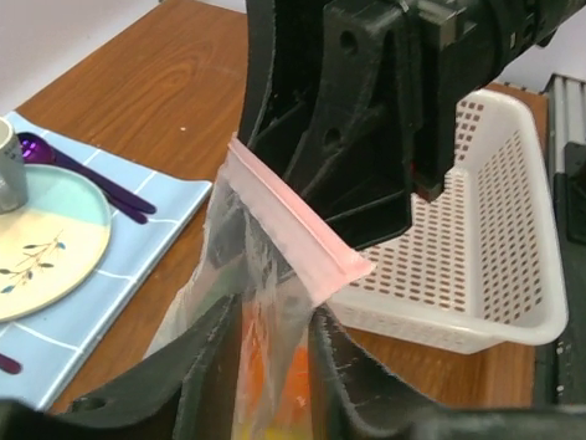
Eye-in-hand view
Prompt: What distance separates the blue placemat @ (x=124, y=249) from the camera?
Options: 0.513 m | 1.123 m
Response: 0.513 m

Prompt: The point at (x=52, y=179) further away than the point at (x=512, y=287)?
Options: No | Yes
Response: Yes

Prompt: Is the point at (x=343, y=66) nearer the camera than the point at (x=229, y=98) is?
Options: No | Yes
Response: Yes

